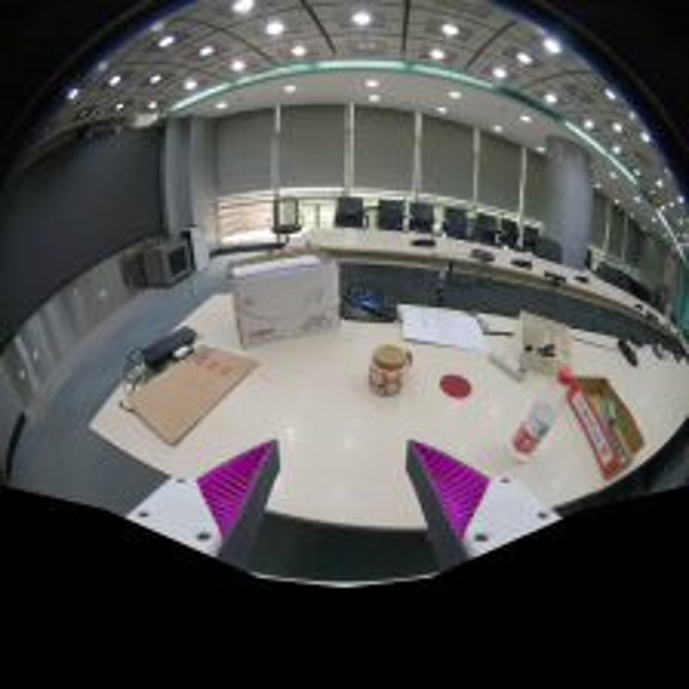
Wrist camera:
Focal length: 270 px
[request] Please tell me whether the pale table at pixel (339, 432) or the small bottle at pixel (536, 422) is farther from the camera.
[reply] The pale table.
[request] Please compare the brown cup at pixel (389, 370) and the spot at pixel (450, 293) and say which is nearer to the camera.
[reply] The brown cup at pixel (389, 370).
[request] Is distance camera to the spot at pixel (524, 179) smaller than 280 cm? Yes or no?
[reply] No.
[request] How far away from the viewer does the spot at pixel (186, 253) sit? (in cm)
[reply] 328.7 cm.
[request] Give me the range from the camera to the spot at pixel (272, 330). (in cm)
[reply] 76.8 cm.
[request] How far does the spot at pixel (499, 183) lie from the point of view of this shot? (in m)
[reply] 4.249 m.
